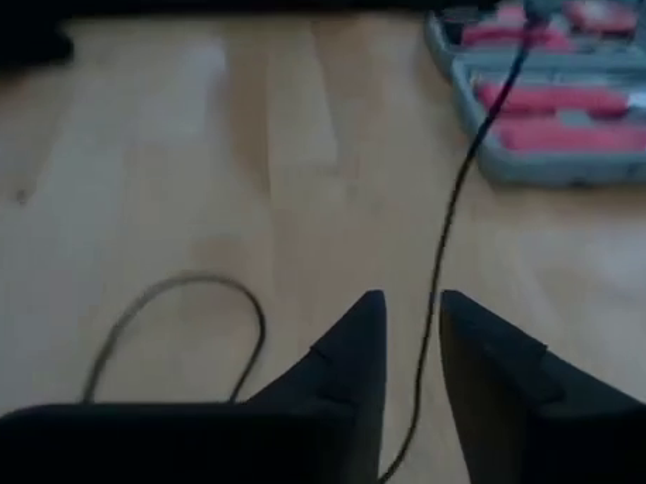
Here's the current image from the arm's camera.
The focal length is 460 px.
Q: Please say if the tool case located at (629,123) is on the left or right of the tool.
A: Right.
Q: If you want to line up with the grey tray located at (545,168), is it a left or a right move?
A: Right.
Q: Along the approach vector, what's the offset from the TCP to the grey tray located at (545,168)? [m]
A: 0.165 meters.
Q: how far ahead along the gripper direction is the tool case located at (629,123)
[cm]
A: 21.4 centimeters.
